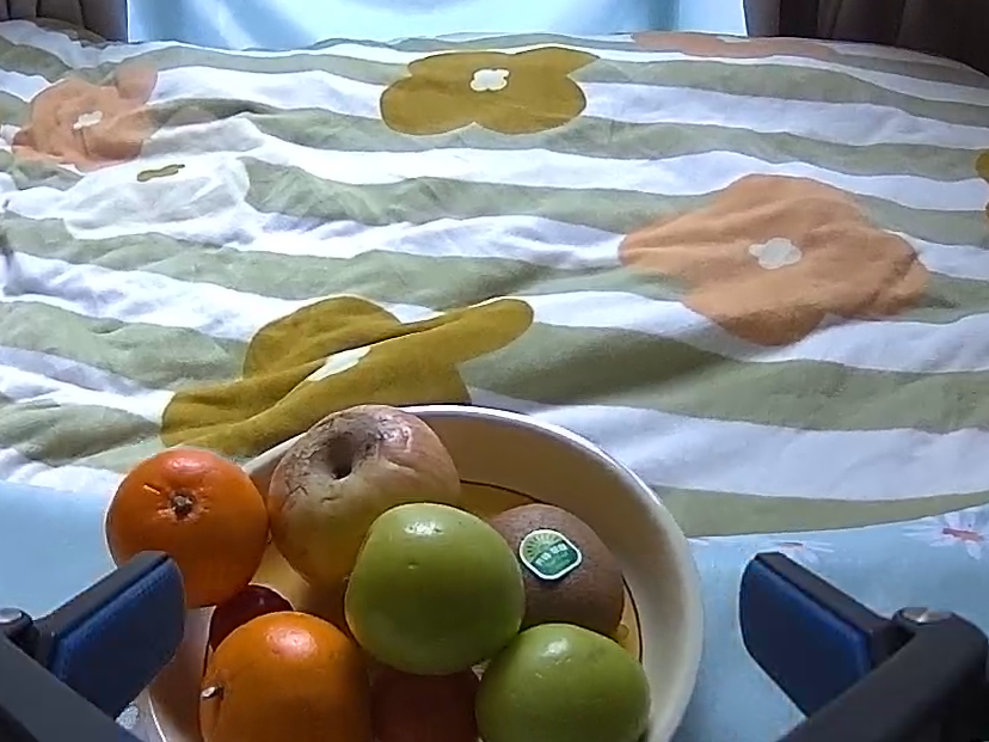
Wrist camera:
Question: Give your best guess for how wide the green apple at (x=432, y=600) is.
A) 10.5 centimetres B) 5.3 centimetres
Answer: B

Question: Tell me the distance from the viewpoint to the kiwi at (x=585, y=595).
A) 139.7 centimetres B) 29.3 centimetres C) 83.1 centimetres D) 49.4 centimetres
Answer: B

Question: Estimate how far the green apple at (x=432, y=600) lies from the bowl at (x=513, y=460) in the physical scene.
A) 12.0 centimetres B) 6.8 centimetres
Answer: A

